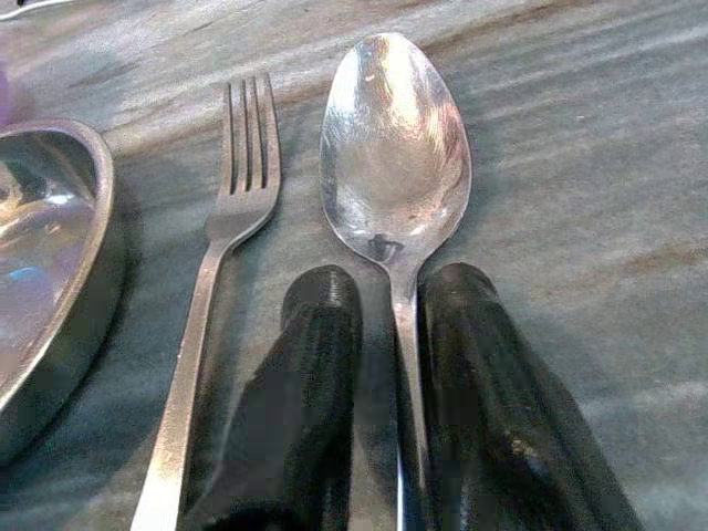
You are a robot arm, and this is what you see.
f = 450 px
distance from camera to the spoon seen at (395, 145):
11.7 cm
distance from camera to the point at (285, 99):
15.1 cm
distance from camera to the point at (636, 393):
7.7 cm
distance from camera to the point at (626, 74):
11.5 cm
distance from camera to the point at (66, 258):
13.6 cm
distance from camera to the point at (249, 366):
10.0 cm
